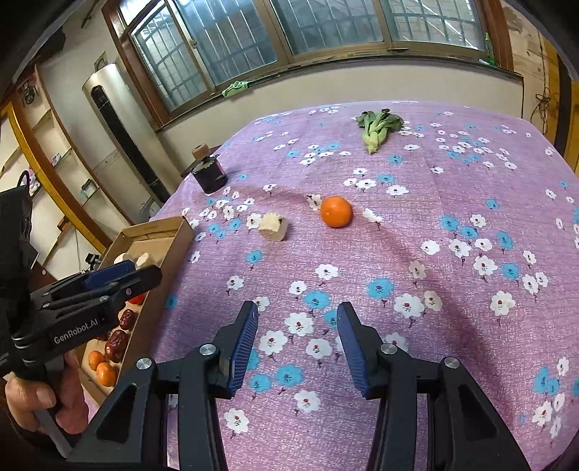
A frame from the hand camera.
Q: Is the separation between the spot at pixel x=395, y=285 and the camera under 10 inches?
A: yes
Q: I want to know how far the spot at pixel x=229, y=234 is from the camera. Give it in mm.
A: In this image, the depth of the spot at pixel x=229, y=234 is roughly 299 millimetres.
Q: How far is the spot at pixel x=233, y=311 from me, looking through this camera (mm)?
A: The spot at pixel x=233, y=311 lies at roughly 215 millimetres from the camera.
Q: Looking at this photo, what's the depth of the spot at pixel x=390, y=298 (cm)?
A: The spot at pixel x=390, y=298 sits 17.4 centimetres from the camera.
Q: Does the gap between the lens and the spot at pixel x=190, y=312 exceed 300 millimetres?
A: no
